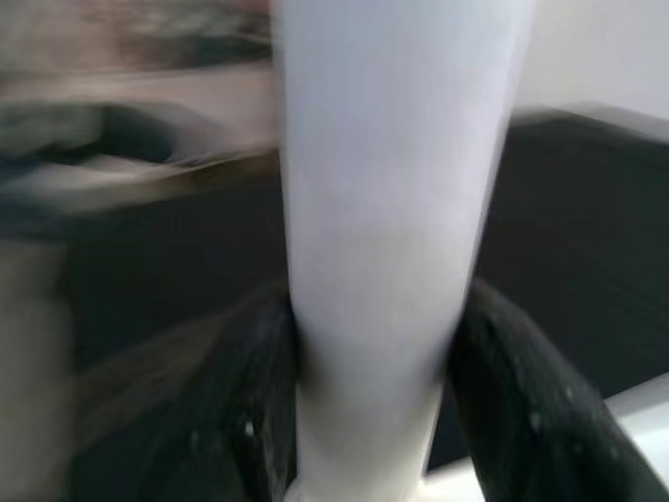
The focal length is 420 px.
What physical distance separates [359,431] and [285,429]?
0.019 m

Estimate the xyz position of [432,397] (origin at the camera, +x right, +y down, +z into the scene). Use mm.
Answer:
(19, 30, 83)

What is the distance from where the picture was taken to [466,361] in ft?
0.238

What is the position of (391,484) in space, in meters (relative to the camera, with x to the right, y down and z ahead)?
(0.012, 0.052, 0.093)

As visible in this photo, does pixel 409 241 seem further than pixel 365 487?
No

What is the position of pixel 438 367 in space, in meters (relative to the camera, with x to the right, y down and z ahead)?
(0.019, 0.022, 0.078)

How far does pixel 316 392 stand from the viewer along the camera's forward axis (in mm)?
83

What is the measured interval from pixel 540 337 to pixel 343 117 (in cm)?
4.6

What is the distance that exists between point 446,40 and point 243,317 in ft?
0.173

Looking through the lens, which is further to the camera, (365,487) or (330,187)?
(365,487)

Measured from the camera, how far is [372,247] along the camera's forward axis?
66 millimetres

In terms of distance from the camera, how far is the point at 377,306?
0.071 metres

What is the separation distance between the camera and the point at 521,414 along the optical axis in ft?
0.201

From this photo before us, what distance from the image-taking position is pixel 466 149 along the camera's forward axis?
0.205ft

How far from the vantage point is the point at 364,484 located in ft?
0.301

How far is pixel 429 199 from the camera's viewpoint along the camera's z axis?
0.209ft

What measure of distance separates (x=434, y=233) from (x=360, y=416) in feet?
0.132

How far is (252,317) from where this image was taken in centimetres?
7.3
